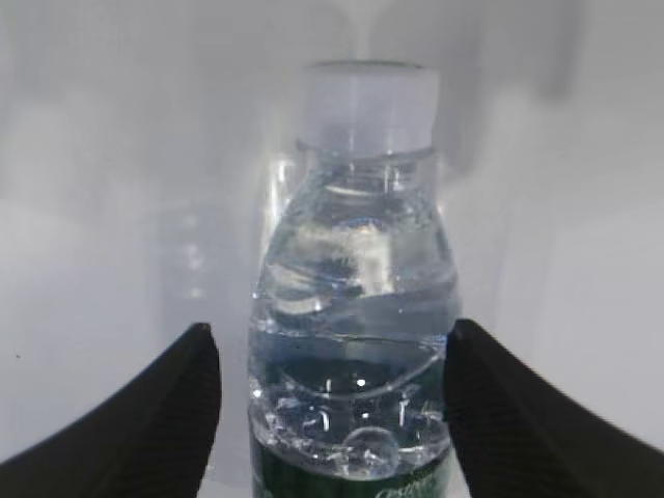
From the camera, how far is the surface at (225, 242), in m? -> 0.166 metres.
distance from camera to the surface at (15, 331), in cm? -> 18.1 centimetres.
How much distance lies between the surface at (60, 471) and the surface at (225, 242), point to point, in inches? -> 4.1 inches.
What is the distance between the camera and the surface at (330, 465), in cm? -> 12.5 centimetres.
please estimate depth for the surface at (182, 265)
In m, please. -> 0.170 metres.
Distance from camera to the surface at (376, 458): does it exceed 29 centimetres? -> No.
